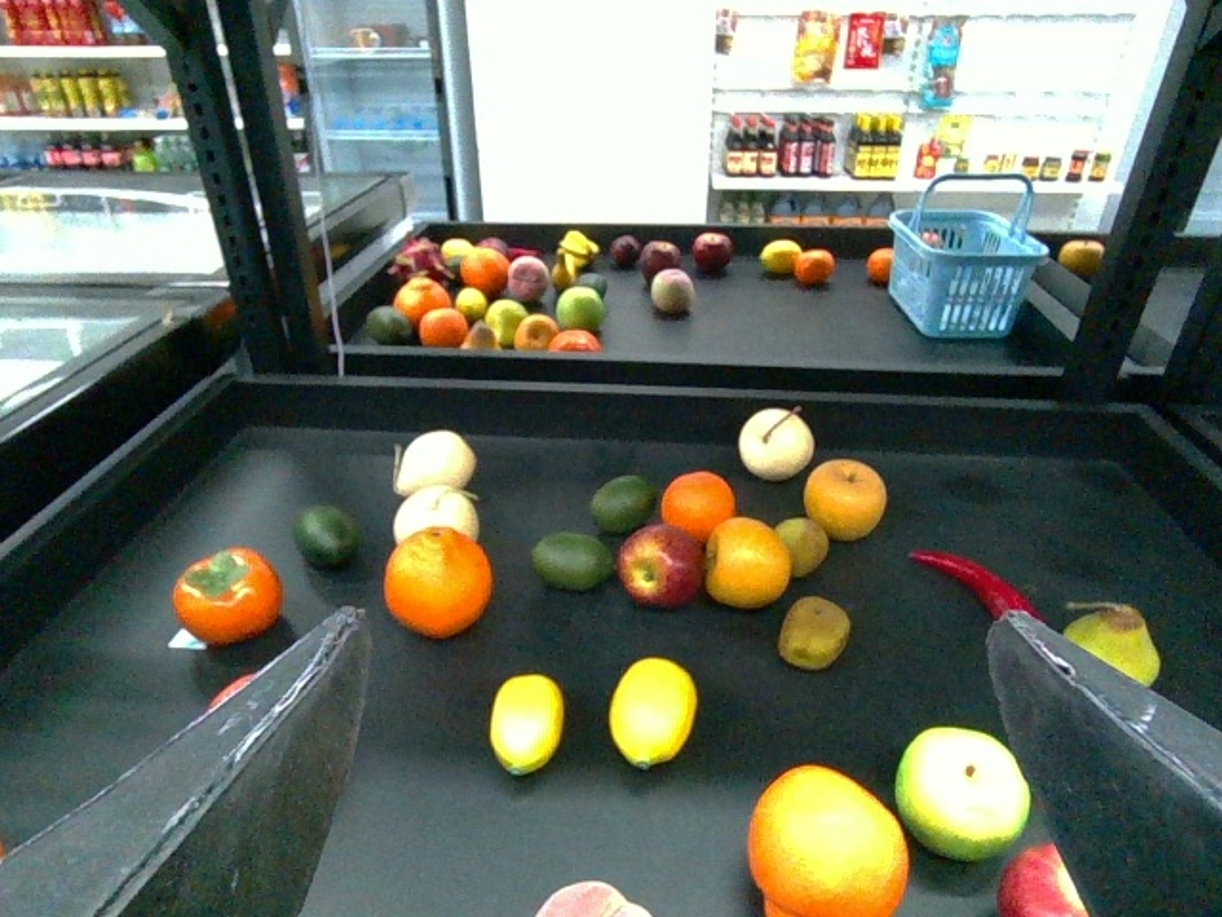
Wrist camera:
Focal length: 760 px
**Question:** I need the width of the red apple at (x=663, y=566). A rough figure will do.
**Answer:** 8 cm.

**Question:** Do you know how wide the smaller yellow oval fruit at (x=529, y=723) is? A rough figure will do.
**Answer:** 6 cm.

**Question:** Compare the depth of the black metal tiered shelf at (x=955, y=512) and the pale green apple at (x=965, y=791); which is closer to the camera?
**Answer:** The pale green apple.

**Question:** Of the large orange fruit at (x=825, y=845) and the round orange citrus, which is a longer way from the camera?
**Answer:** The round orange citrus.

